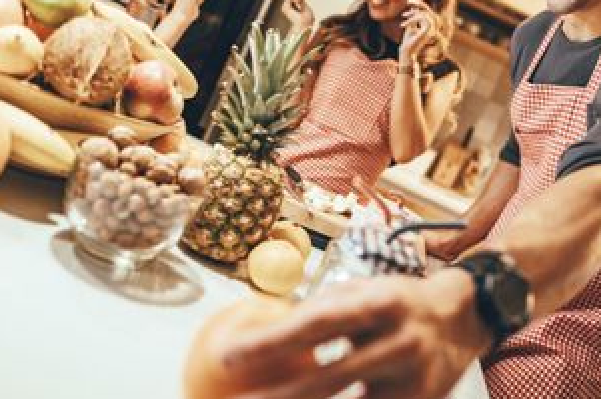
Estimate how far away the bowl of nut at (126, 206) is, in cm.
69.5
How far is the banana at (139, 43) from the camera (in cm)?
100.4
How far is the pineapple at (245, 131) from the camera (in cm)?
92.0
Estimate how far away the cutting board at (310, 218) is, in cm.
130.8
